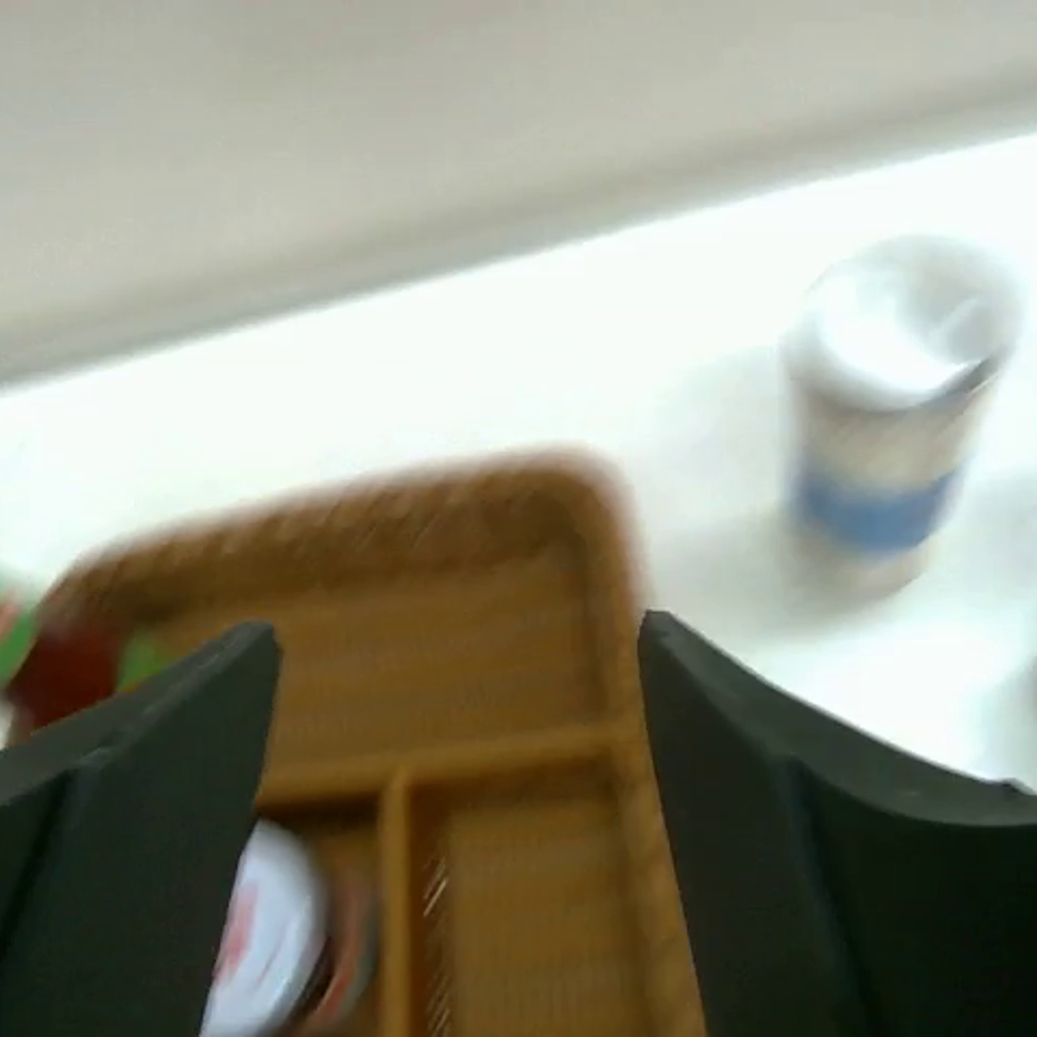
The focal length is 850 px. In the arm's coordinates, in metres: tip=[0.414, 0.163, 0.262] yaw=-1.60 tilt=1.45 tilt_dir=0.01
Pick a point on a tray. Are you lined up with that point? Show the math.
Tray: pixel (459, 755)
Where the gripper would land, going straight down: (622, 847)
Gap right in the image ≈ -0.059 m
Gap up in the image ≈ 0.038 m
Image right, in the arm's axes = (cos(yaw), sin(yaw)) = (cos(-1.60), sin(-1.60)) = (-0.029, -1.000)
Image up, in the arm's axes = (-sin(yaw), cos(yaw)) = (1.000, -0.029)
Move = gap right · image right + gap up · image up = -0.059 · (-0.029, -1.000) + 0.038 · (1.000, -0.029) = (0.040, 0.058) m
Target = tip + move = (0.414, 0.163) + (0.040, 0.058) = (0.454, 0.221) m
Distance to move = √(0.040² + 0.058²) = 0.070 m
Lined up (within 0.02 m)? 0.070 ≥ 0.02, so no
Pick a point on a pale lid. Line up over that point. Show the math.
Pale lid: pixel (279, 906)
Where the gripper would land, going straight down: (622, 847)
Gap right in the image ≈ -0.106 m
Gap up in the image ≈ -0.019 m
Image right, in the arm's axes = (cos(yaw), sin(yaw)) = (cos(-1.60), sin(-1.60)) = (-0.029, -1.000)
Image up, in the arm's axes = (-sin(yaw), cos(yaw)) = (1.000, -0.029)
Move = gap right · image right + gap up · image up = -0.106 · (-0.029, -1.000) + (-0.019) · (1.000, -0.029) = (-0.016, 0.107) m
Target = tip + move = (0.414, 0.163) + (-0.016, 0.107) = (0.398, 0.270) m
Distance to move = √((-0.016)² + 0.107²) = 0.108 m
Lined up before moving (within 0.02 m)? 0.108 ≥ 0.02, so no
